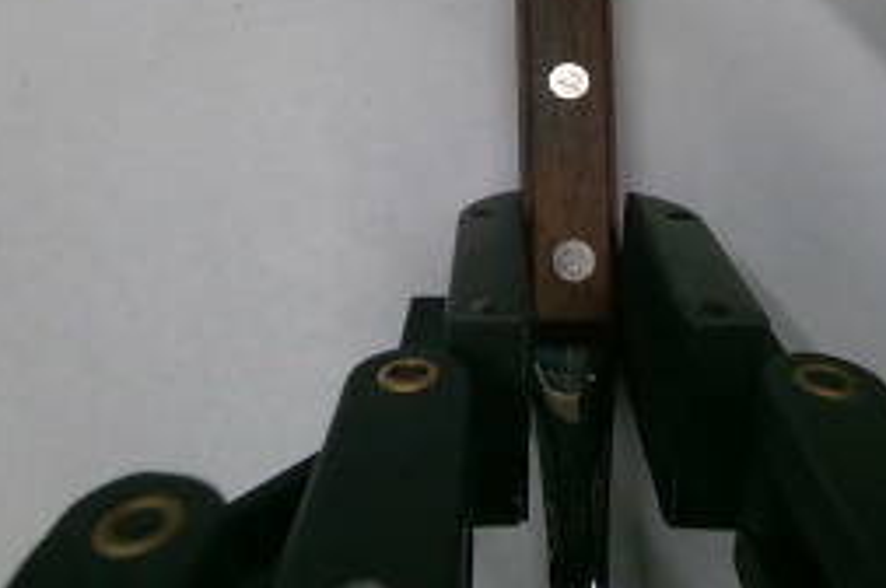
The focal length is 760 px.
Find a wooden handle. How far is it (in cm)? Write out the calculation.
Pixel: (565, 103)
Edge pixels: (519, 62), (610, 59)
Span in the image = √((610 − 519)² + (62 − 59)²) = 91 px
Physical span ≈ 1.1 cm
Depth = focal length × physical span ÷ span in the image = 760 × 1.1 ÷ 91 = 9.2 cm
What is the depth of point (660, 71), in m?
0.122
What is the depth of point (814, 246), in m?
0.113
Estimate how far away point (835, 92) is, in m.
0.120
